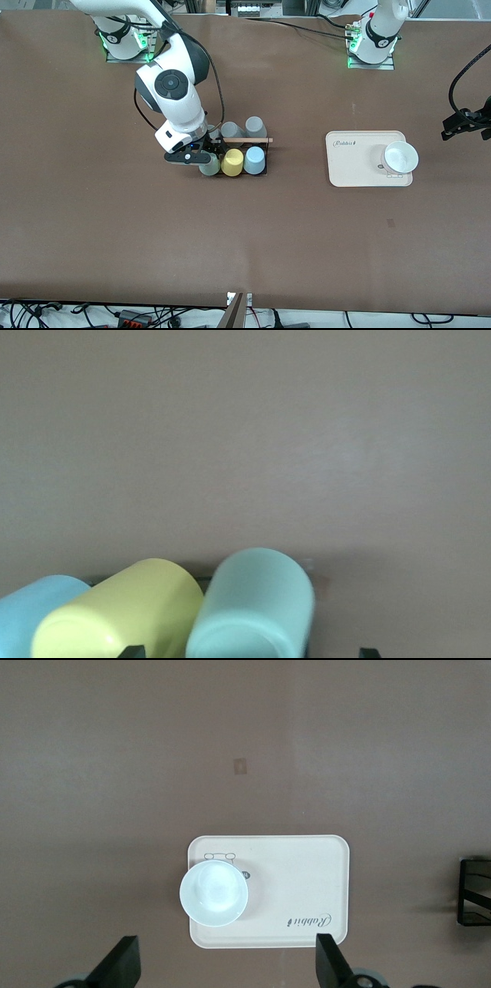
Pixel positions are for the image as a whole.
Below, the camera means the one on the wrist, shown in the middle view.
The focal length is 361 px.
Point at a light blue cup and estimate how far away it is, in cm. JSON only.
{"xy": [18, 626], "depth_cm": 20.1}
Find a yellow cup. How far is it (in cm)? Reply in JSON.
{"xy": [115, 626], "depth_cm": 18.4}
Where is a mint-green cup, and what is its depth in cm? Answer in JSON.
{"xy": [251, 630], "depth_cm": 17.6}
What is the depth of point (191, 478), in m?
0.339
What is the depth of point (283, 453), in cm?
33.3
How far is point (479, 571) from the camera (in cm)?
32.9
